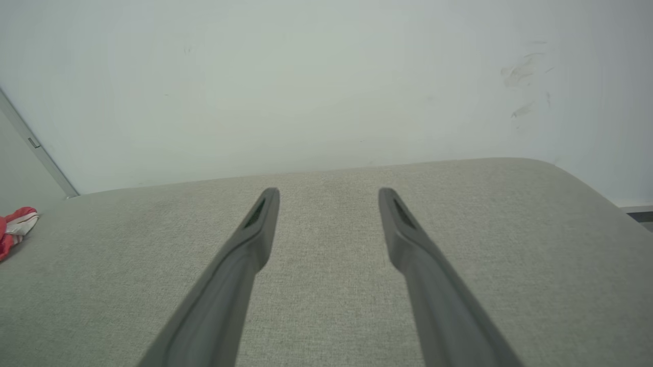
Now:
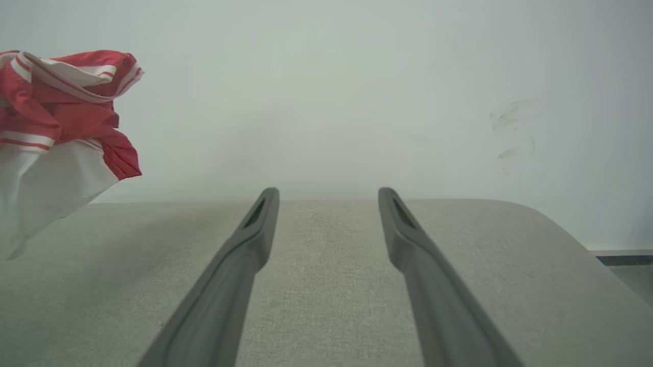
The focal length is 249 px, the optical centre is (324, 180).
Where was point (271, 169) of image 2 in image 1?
[279, 145]
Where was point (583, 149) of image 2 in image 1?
[601, 101]
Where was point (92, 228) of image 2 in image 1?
[112, 211]
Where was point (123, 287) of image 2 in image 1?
[147, 258]
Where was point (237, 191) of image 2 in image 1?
[248, 170]
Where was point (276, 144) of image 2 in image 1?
[282, 119]
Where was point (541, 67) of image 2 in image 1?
[554, 14]
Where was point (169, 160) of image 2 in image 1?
[179, 144]
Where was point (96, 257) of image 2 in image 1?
[119, 235]
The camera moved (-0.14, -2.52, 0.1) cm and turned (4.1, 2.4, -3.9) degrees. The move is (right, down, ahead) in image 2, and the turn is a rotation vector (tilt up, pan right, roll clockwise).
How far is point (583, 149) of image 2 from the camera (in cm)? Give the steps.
Same point in image 1: (601, 101)
Lens distortion: too large to triangulate
Depth ≈ 55.0 cm
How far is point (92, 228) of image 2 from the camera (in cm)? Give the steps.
Same point in image 1: (112, 211)
Lens distortion: too large to triangulate
Depth ≈ 43.6 cm
